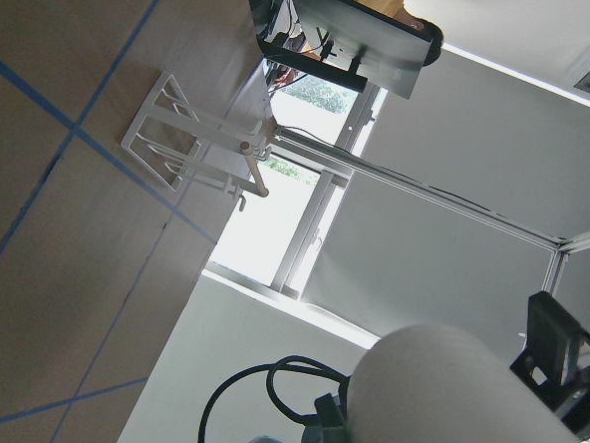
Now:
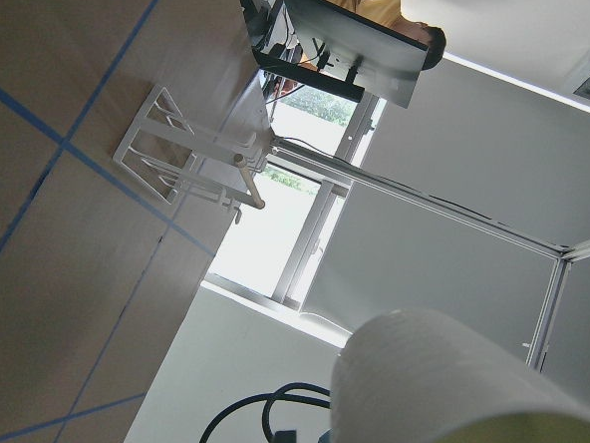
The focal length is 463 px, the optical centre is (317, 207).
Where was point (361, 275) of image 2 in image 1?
[359, 265]
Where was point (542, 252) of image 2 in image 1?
[540, 244]
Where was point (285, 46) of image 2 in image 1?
[288, 35]
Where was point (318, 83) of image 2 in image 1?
[321, 72]
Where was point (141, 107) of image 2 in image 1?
[148, 93]
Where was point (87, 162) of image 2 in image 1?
[95, 147]
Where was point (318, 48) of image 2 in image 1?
[322, 37]
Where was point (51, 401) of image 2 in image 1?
[57, 382]
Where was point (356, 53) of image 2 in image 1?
[360, 43]
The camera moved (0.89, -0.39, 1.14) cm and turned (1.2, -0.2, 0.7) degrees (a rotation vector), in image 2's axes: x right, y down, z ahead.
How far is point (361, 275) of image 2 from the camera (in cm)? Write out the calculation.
Match in image 1: (359, 265)
Lens distortion: small
Without the rotation = (359, 265) rotated by (-1.2, 0.2, -0.7) degrees = (362, 274)
Disparity in x = 362 - 361 = 1 px, too small to triangulate
Depth ≈ 251.6 cm
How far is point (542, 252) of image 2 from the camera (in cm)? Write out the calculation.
Match in image 1: (540, 244)
Lens distortion: small
Without the rotation = (540, 244) rotated by (-1.2, 0.2, -0.7) degrees = (543, 251)
Disparity in x = 543 - 542 = 1 px, too small to triangulate
Depth ≈ 130.3 cm
